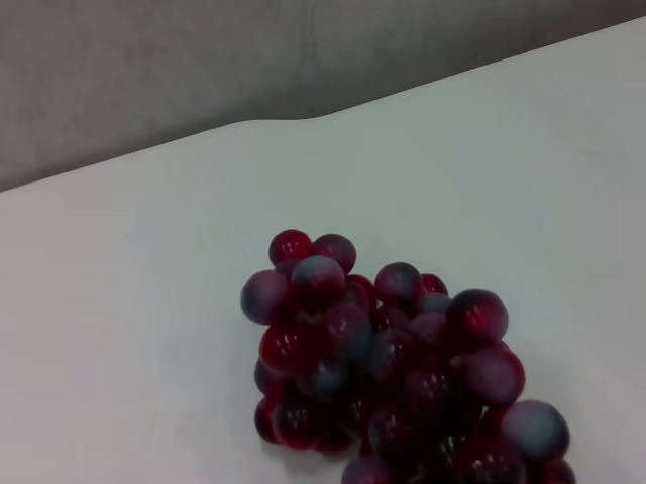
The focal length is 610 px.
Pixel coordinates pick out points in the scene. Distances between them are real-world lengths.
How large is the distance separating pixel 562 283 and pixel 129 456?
7.20 inches

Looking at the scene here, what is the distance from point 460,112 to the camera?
35.5 centimetres

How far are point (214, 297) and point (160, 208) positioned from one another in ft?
0.258

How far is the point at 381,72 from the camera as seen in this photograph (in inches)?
16.62

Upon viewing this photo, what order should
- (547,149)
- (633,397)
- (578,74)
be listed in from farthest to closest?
(578,74) > (547,149) > (633,397)

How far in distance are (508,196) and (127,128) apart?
227 mm

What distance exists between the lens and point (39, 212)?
0.344 m

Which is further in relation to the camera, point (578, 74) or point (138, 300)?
point (578, 74)

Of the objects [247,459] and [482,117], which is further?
[482,117]

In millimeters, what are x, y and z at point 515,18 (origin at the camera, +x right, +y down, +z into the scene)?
(142, -162, 444)

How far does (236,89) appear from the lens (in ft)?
1.270

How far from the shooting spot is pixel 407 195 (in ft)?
1.013

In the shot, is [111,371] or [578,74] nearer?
[111,371]

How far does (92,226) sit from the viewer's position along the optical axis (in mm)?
328

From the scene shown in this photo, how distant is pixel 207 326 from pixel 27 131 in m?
0.180

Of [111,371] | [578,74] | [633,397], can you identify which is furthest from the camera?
[578,74]

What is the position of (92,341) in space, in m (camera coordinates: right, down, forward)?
(-0.097, 0.042, 0.270)

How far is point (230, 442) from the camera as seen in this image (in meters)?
0.224

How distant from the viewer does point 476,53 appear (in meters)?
0.447

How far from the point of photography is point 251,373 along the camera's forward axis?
0.245 meters

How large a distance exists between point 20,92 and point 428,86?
9.27 inches

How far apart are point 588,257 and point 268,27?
0.738 ft

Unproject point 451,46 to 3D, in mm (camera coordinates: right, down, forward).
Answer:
(95, -139, 434)
